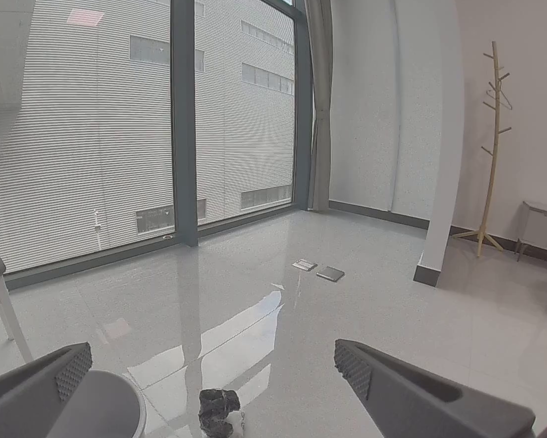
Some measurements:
From the viewpoint of this photo, the point at (46, 348) is 2.0 feet away.
The photo places the point at (378, 251) at a depth of 5.9 feet.
From the viewpoint of this photo, the point at (111, 286) is 3.5 feet away.
Between the point at (323, 226) and the point at (377, 286), the lens is nearest to the point at (377, 286).
The z-distance from the camera to the point at (328, 237) is 6.6 feet.
